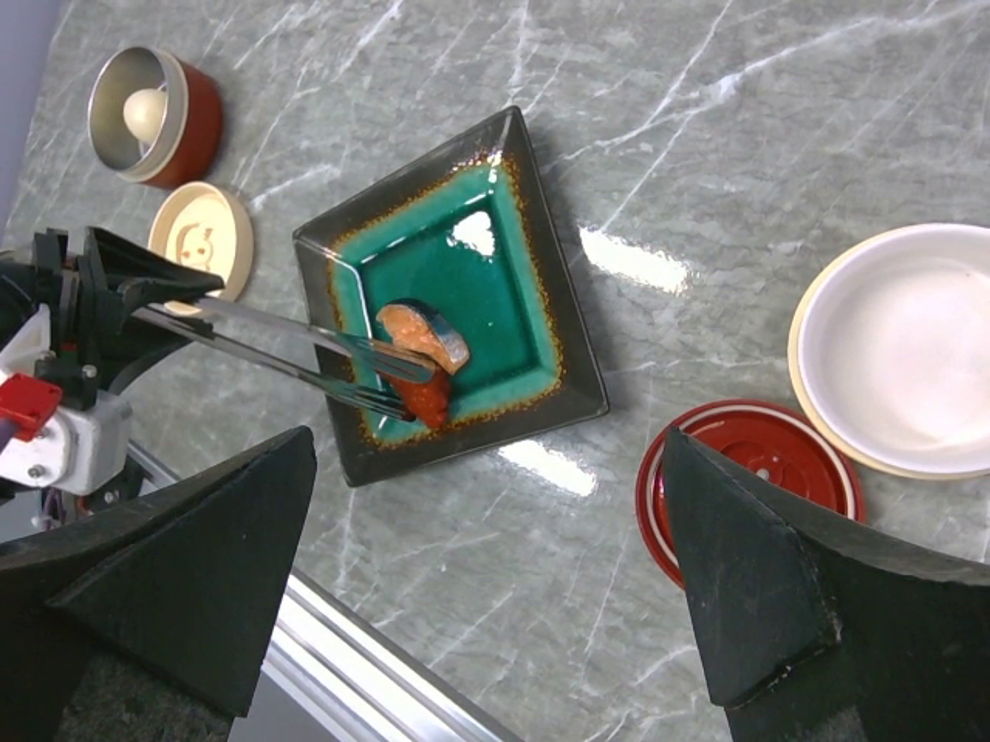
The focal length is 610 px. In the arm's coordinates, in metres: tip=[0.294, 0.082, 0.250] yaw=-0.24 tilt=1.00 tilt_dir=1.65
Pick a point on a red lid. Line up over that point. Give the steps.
Red lid: at (791, 452)
Where the gripper would land: (680, 416)
Error right in the picture ≈ 0.060 m
Error up in the picture ≈ -0.019 m
Picture right, in the arm's axes = (cos(yaw), sin(yaw)) = (cos(-0.24), sin(-0.24)) = (0.971, -0.238)
Picture up, in the arm's axes = (-sin(yaw), cos(yaw)) = (0.238, 0.971)
Move = error right × picture right + error up × picture up = 0.060 × (0.971, -0.238) + (-0.019) × (0.238, 0.971) = (0.054, -0.033) m
New position = tip + move = (0.294, 0.082) + (0.054, -0.033) = (0.348, 0.049) m
Length of the move = √(0.054² + (-0.033)²) = 0.063 m
Already lined up (within 0.02 m)? 0.063 ≥ 0.02, so no
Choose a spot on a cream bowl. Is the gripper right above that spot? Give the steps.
Cream bowl: at (897, 348)
Where the gripper would land: (680, 416)
Error right in the picture ≈ 0.111 m
Error up in the picture ≈ 0.035 m
Picture right, in the arm's axes = (cos(yaw), sin(yaw)) = (cos(-0.24), sin(-0.24)) = (0.971, -0.238)
Picture up, in the arm's axes = (-sin(yaw), cos(yaw)) = (0.238, 0.971)
Move = error right × picture right + error up × picture up = 0.111 × (0.971, -0.238) + 0.035 × (0.238, 0.971) = (0.116, 0.008) m
New position = tip + move = (0.294, 0.082) + (0.116, 0.008) = (0.410, 0.090) m
Length of the move = √(0.116² + 0.008²) = 0.116 m
Lined up (within 0.02 m)? 0.116 ≥ 0.02, so no
